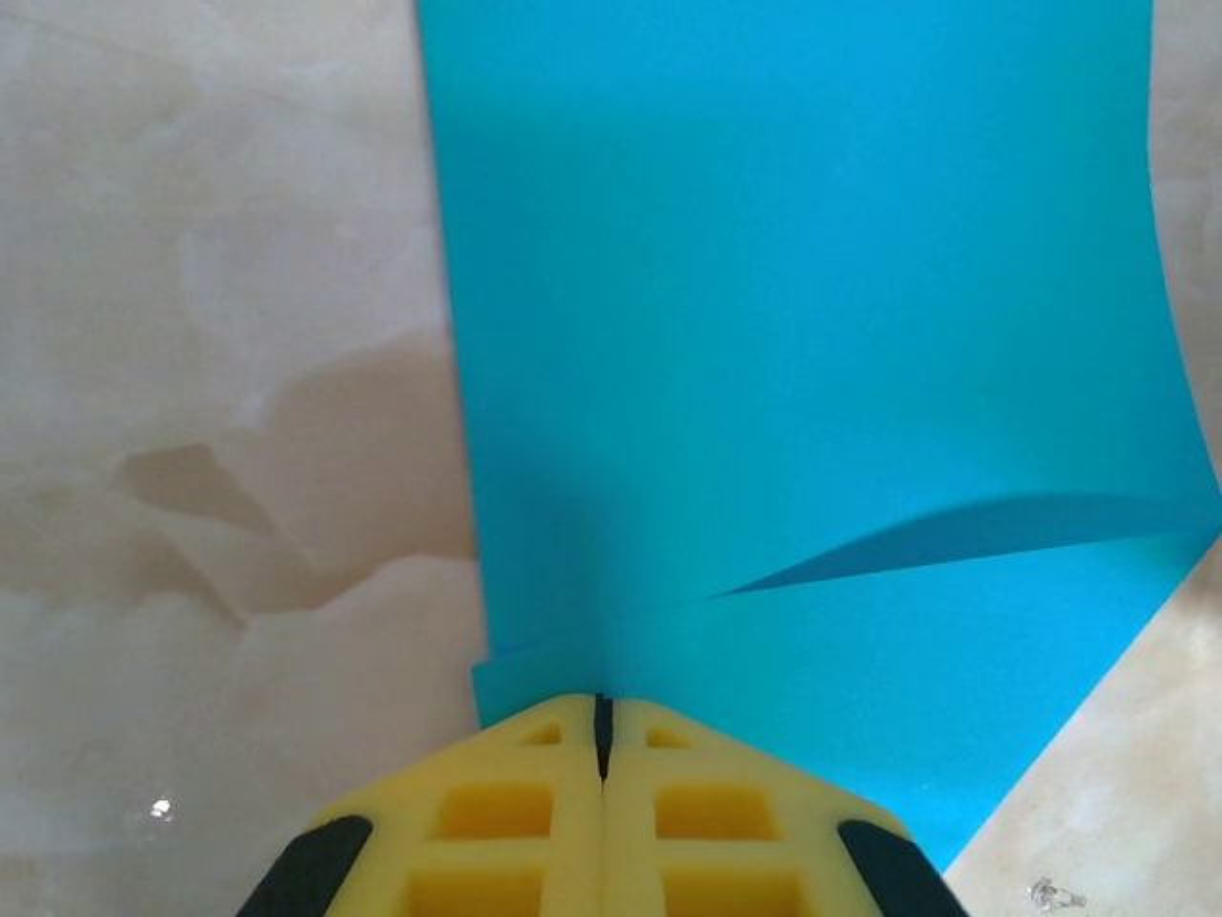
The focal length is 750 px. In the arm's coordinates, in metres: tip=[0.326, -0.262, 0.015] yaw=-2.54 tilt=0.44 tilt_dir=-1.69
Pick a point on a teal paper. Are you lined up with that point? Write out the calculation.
Teal paper: pixel (802, 344)
Spot straight below the gripper: (599, 731)
Gap right in the picture ≈ 0.026 m
Gap up in the picture ≈ 0.049 m
Picture right, in the arm's axes = (cos(yaw), sin(yaw)) = (cos(-2.54), sin(-2.54)) = (-0.824, -0.566)
Picture up, in the arm's axes = (-sin(yaw), cos(yaw)) = (0.566, -0.824)
Move = gap right × picture right + gap up × picture up = 0.026 × (-0.824, -0.566) + 0.049 × (0.566, -0.824) = (0.006, -0.055) m
Goal = tip + move = (0.326, -0.262) + (0.006, -0.055) = (0.332, -0.317) m
Length of the move = √(0.006² + (-0.055)²) = 0.055 m
Lined up (within 0.02 m)? 0.055 ≥ 0.02, so no
